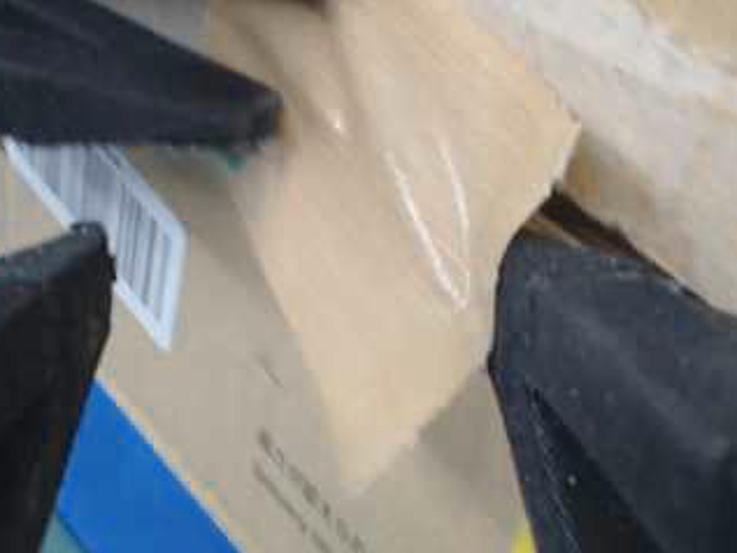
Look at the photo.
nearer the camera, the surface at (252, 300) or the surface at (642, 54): The surface at (642, 54).
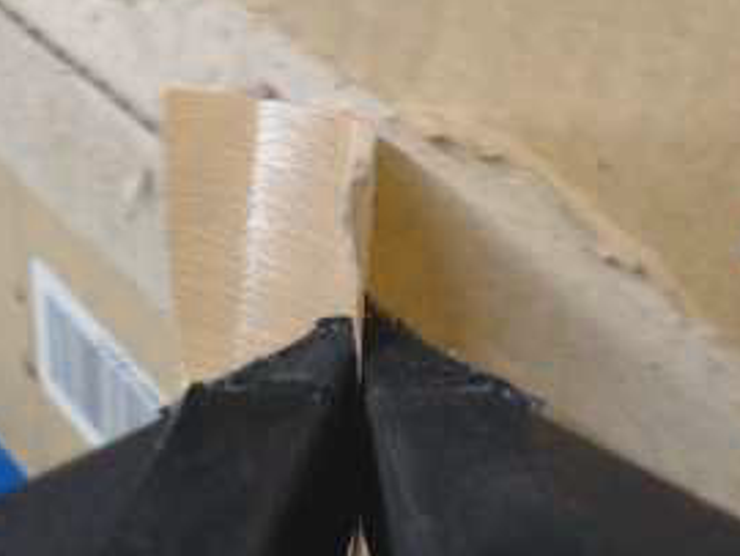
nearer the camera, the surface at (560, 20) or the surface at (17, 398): The surface at (560, 20).
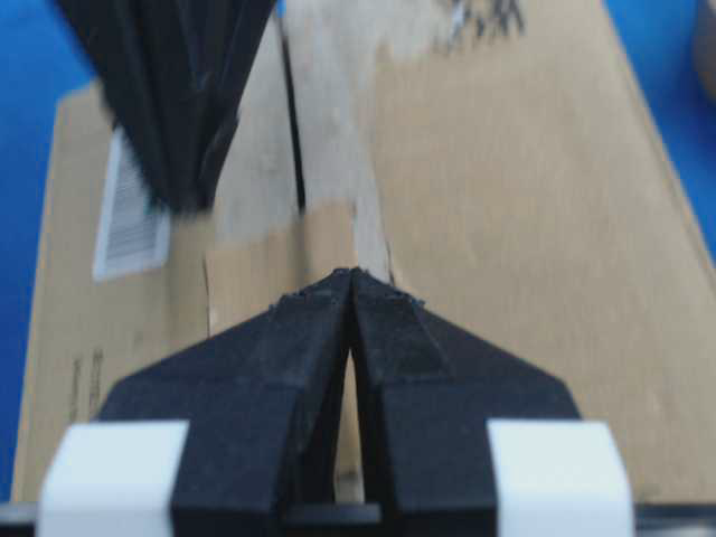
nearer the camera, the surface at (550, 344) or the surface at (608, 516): The surface at (608, 516).
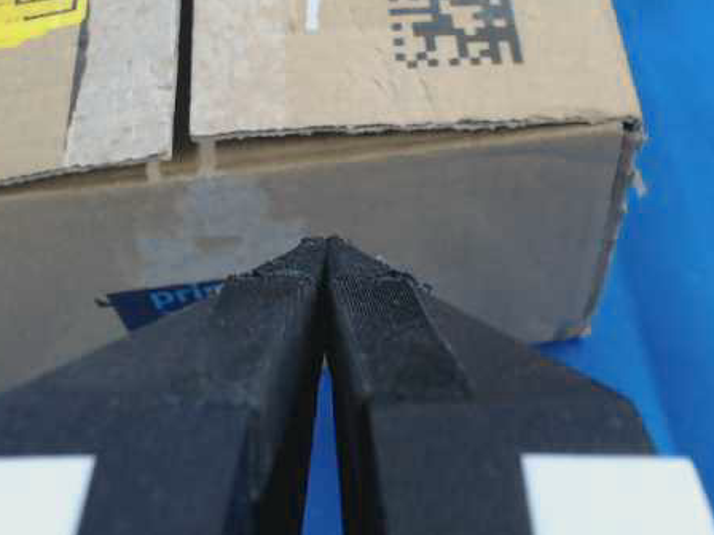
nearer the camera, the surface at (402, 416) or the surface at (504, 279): The surface at (402, 416).
